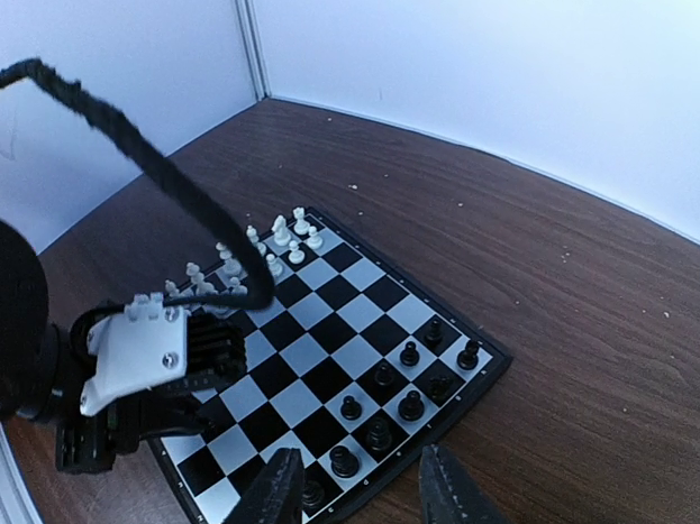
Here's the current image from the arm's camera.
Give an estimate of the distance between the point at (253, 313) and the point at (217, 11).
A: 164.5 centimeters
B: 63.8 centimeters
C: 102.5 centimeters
B
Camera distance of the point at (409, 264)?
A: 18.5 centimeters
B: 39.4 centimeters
B
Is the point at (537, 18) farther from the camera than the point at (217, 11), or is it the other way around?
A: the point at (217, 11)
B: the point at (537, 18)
A
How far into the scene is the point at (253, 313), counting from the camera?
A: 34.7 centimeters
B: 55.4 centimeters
A
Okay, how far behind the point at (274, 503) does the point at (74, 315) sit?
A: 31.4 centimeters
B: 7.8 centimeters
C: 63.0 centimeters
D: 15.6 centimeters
A
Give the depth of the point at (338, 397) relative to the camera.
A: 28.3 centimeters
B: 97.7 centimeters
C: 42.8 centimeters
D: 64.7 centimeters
A
